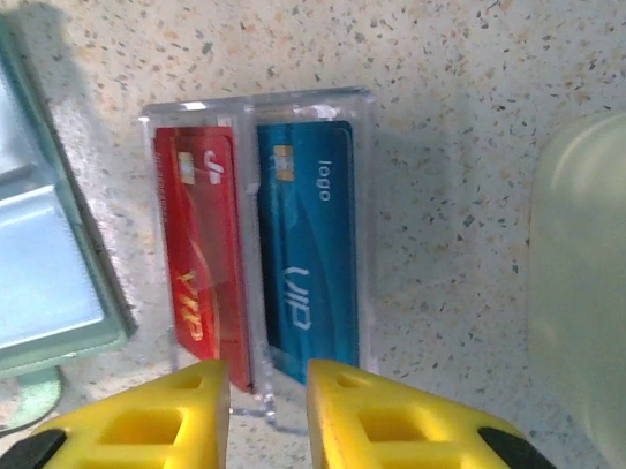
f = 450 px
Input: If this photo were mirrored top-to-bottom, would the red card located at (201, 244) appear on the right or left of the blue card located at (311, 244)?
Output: left
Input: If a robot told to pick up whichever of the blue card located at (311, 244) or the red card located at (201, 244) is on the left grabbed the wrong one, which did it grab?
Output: the blue card
